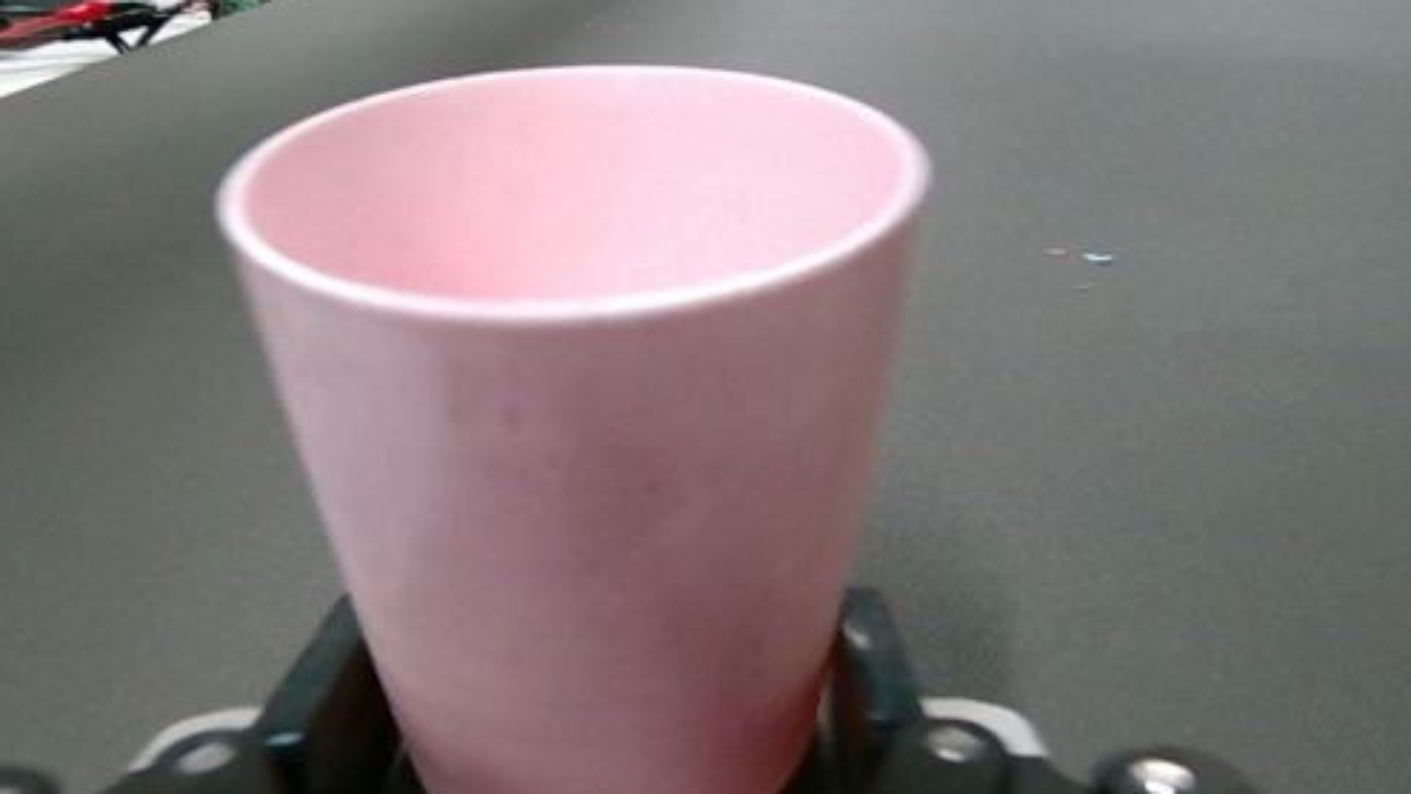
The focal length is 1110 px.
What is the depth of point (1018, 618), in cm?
17.3
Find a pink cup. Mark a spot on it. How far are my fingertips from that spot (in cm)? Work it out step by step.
Where the fingertips would meet: pixel (616, 693), depth: about 16.4 cm
Pink cup: pixel (578, 307), depth: about 9.0 cm
Ahead = object depth - fingertip depth = 9.0 - 16.4 = -7.4 cm
Right of the fingertips: about 0.2 cm
Down from the fingertips: about -6.0 cm
Total distance = sqrt(ahead^2 + right^2 + down^2) = sqrt((-7.4)^2 + 0.2^2 + (-6.0)^2) = 9.5 cm
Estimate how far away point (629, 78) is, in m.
0.146
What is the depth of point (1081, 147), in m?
0.382
